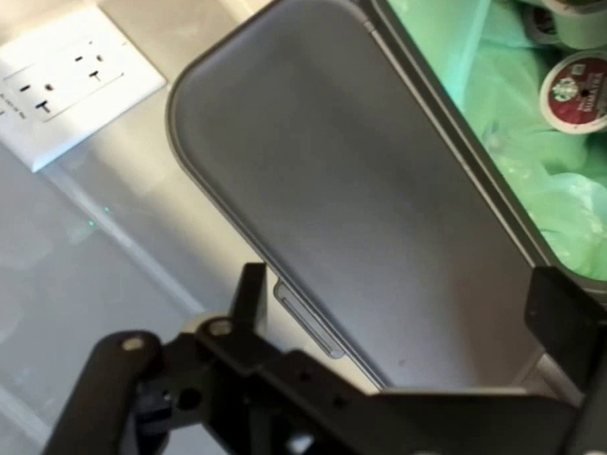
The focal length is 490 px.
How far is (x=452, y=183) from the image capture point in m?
0.241

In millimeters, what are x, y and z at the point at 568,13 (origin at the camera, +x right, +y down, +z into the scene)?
(139, -113, 256)

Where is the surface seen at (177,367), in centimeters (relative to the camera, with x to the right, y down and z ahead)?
(-2.9, 3.2, 11.1)

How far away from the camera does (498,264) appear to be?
0.250 metres

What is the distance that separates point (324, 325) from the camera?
0.215 metres

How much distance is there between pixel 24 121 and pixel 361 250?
210mm

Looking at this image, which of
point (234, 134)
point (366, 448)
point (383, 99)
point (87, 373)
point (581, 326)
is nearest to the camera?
point (366, 448)

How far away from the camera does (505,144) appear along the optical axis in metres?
0.273

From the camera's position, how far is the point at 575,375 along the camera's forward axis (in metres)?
0.131

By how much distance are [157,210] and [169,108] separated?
129 millimetres

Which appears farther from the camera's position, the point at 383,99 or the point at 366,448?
the point at 383,99

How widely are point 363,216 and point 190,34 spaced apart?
0.232m

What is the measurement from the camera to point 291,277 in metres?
0.210

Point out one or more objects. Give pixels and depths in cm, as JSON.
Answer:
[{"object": "outlet", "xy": [55, 84], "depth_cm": 29.8}, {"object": "green-lined bin", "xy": [592, 202], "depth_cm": 29.1}]

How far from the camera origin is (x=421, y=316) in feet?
0.758

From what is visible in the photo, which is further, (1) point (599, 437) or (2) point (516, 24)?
(2) point (516, 24)

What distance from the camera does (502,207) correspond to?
250 mm

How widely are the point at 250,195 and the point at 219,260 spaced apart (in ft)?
0.441
